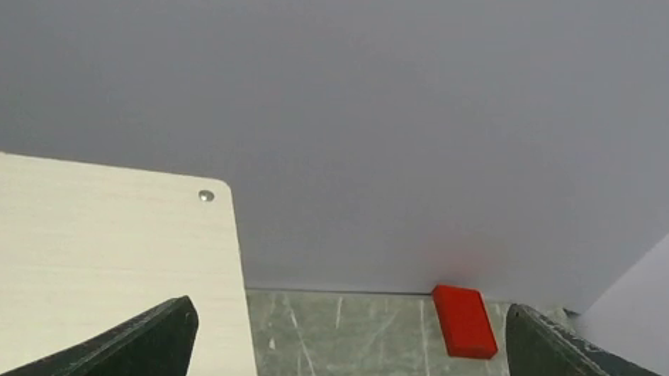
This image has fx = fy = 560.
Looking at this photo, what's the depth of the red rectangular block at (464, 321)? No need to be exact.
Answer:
92 cm
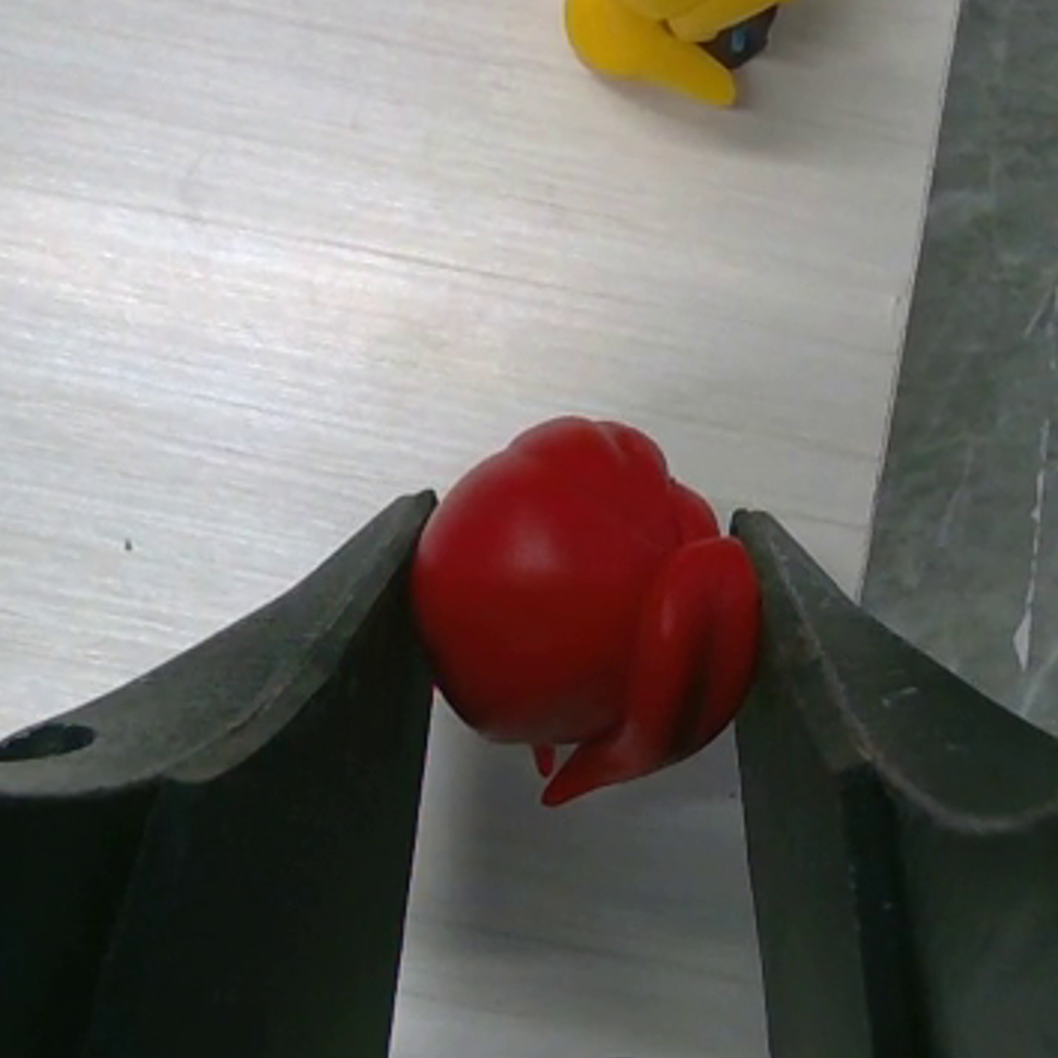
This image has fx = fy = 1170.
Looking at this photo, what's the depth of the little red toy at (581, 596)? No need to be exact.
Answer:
11 cm
